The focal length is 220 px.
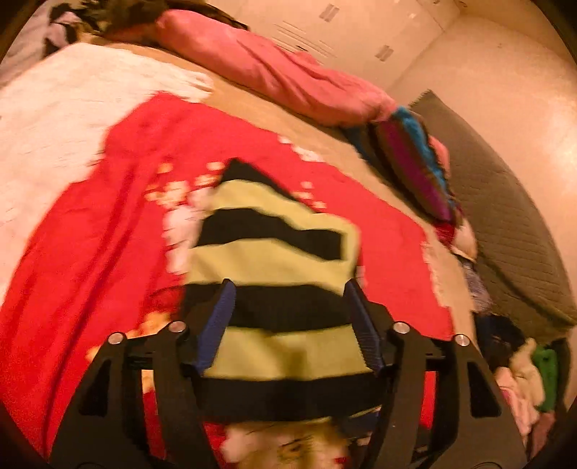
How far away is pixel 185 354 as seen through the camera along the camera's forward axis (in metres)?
0.061

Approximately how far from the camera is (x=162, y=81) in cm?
39.2

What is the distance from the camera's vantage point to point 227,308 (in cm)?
10.3

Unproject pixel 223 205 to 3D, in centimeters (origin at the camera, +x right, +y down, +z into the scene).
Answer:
(-6.8, -2.5, 22.4)

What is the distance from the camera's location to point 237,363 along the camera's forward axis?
15.0 centimetres

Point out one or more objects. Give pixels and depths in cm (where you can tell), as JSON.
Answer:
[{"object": "blanket", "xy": [90, 253]}, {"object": "striped garment", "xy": [274, 267], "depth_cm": 19.4}]

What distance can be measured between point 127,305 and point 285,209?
19.7 cm

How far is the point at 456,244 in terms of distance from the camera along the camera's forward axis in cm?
81.1

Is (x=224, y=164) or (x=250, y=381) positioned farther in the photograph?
(x=224, y=164)

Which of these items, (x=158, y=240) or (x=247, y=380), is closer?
(x=247, y=380)

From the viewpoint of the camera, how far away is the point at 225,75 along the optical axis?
56.4 centimetres

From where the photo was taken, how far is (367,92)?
2.216 feet

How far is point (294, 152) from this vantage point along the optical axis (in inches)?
18.22

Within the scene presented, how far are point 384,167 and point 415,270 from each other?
418mm

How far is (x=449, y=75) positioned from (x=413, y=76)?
50.1 centimetres

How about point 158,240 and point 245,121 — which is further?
point 245,121

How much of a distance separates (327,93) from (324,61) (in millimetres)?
1957

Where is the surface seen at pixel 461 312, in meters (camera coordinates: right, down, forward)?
(0.610, 0.292, 0.567)
